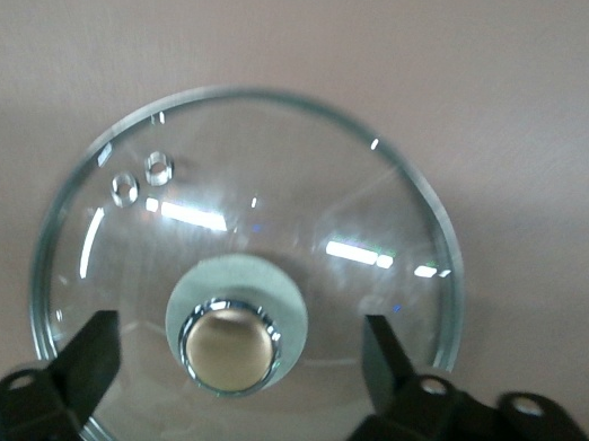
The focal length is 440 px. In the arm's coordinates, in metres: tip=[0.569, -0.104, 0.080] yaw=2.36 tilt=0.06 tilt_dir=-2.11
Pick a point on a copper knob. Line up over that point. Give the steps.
Copper knob: pixel (231, 349)
Going straight down, the gripper lands at: (244, 322)
Offset right in the image ≈ -0.006 m
Offset up in the image ≈ -0.011 m
Image right, in the arm's axes = (cos(yaw), sin(yaw)) = (cos(2.36), sin(2.36)) = (-0.710, 0.704)
Image up, in the arm's axes = (-sin(yaw), cos(yaw)) = (-0.704, -0.710)
Move = offset right × image right + offset up × image up = -0.006 × (-0.710, 0.704) + (-0.011) × (-0.704, -0.710) = (0.012, 0.004) m
New position = tip + move = (0.569, -0.104) + (0.012, 0.004) = (0.581, -0.100) m
Length of the move = √(0.012² + 0.004²) = 0.013 m
Lined up already (within 0.02 m)? 0.013 < 0.02, so yes
